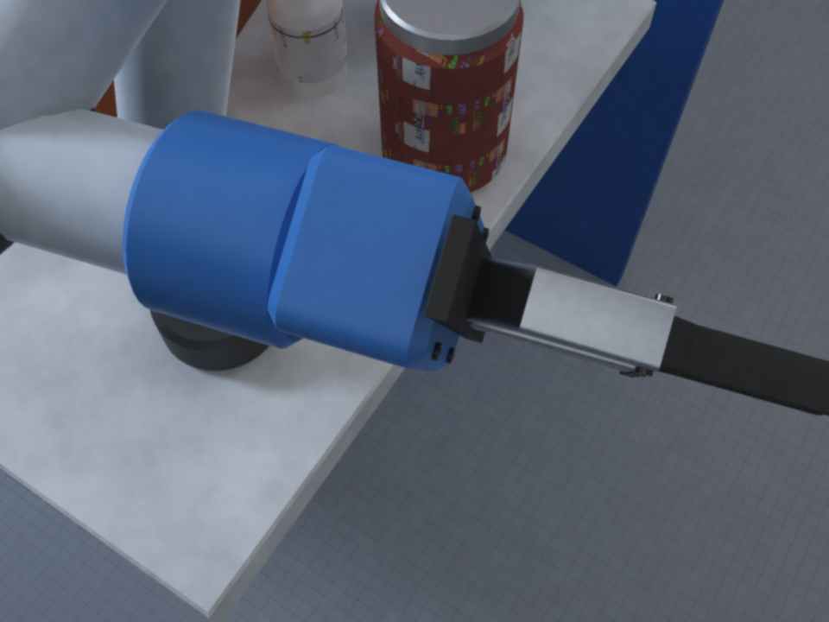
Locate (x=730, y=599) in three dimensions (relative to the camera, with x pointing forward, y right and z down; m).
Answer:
(1.181, 0.415, 0.379)

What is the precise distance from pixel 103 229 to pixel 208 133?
40 mm

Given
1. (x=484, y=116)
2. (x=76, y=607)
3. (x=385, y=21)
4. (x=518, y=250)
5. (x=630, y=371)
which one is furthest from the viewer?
(x=518, y=250)

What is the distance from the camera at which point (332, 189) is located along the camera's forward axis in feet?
0.733

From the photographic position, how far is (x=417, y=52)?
1.663ft

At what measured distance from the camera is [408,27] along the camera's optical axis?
0.496 metres

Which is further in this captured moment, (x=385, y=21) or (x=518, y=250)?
(x=518, y=250)

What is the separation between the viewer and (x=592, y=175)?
1.251 m

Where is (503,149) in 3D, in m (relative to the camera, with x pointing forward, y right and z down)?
(0.600, 0.059, -0.108)

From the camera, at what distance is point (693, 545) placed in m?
1.216

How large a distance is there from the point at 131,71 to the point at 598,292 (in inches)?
7.72

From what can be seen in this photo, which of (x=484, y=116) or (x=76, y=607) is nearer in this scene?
(x=484, y=116)

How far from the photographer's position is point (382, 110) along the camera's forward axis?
1.896 feet

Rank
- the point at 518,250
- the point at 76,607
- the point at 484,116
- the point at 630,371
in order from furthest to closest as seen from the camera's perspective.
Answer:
the point at 518,250
the point at 76,607
the point at 484,116
the point at 630,371

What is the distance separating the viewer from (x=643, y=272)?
143.5cm

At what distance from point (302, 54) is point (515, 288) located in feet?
1.477

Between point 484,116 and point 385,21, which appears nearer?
point 385,21

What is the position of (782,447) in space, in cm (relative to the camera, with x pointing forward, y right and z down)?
(128.5, 52.7, 19.6)

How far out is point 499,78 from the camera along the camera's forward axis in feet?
1.734

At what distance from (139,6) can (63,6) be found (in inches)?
0.80

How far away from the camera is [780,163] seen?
154.3 cm

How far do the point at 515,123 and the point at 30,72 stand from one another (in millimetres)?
444

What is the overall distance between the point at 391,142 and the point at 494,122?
0.233 feet
